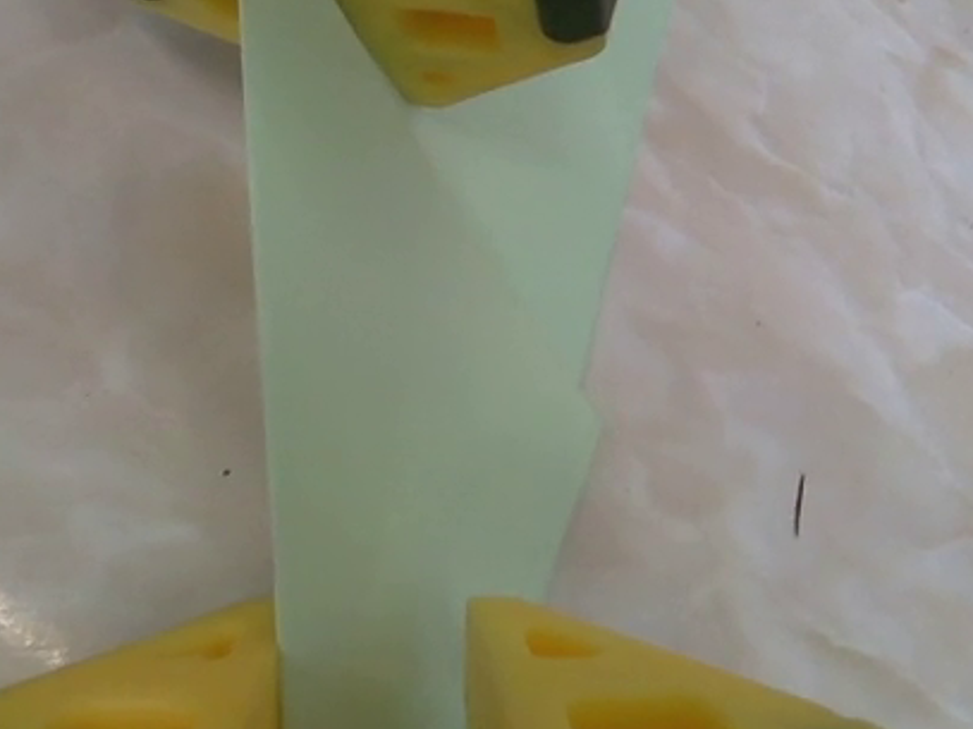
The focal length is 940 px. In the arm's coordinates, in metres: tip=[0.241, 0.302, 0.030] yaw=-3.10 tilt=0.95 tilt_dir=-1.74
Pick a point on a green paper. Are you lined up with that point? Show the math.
Green paper: at (431, 242)
Going straight down, the gripper lands at: (369, 649)
Error right in the picture ≈ 0.009 m
Error up in the picture ≈ 0.052 m
Picture right, in the arm's axes = (cos(yaw), sin(yaw)) = (cos(-3.10), sin(-3.10)) = (-0.999, -0.042)
Picture up, in the arm's axes = (-sin(yaw), cos(yaw)) = (0.042, -0.999)
Move = error right × picture right + error up × picture up = 0.009 × (-0.999, -0.042) + 0.052 × (0.042, -0.999) = (-0.007, -0.052) m
New position = tip + move = (0.241, 0.302) + (-0.007, -0.052) = (0.234, 0.250) m
Length of the move = √((-0.007)² + (-0.052)²) = 0.052 m
Lined up (within 0.02 m)? 0.052 ≥ 0.02, so no
